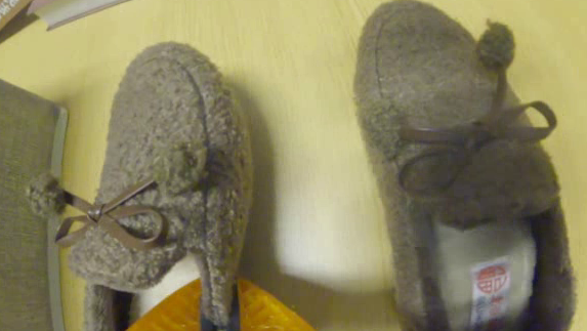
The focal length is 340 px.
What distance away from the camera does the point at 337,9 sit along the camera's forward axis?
226 mm

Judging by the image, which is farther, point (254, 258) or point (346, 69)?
point (346, 69)

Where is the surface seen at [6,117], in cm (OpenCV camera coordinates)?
(-20.7, -4.0, 17.8)

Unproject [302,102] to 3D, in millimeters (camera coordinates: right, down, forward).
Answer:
(7, -44, 206)

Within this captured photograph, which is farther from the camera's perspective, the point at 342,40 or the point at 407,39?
the point at 342,40

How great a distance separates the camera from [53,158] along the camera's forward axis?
8.86 inches

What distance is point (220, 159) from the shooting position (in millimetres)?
126

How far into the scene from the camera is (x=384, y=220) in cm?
17.7

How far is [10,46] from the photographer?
303 mm

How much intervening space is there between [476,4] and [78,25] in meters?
0.388

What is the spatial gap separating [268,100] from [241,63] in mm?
42

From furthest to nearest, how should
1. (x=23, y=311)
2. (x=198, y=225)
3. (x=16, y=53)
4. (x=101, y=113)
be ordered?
(x=16, y=53)
(x=101, y=113)
(x=23, y=311)
(x=198, y=225)

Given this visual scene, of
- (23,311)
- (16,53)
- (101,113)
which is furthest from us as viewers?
(16,53)

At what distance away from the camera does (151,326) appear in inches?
3.82

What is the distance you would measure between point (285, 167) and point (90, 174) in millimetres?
147

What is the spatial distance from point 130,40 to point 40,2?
0.162 m

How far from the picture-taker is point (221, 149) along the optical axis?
127 millimetres

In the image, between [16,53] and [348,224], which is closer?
[348,224]

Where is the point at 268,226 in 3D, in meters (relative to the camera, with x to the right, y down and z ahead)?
(-0.013, 0.040, 0.186)

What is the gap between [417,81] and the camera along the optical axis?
0.128 m

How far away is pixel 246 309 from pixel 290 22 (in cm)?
21.6

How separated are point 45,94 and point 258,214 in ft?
0.835

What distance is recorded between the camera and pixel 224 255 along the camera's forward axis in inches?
4.76
